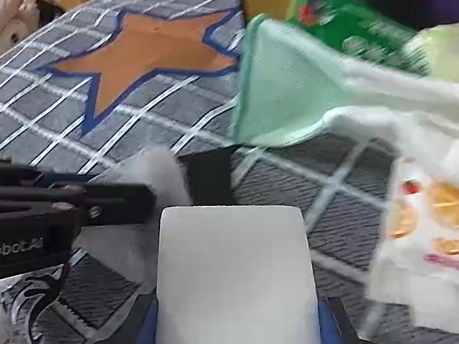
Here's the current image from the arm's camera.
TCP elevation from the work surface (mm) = 22
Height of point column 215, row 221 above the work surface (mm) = 40
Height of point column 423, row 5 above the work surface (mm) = 25
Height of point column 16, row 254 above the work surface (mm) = 63
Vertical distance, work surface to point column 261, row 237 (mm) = 40
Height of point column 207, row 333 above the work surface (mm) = 39
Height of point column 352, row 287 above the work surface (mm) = 0
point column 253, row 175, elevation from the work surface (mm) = 0
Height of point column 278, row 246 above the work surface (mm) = 39
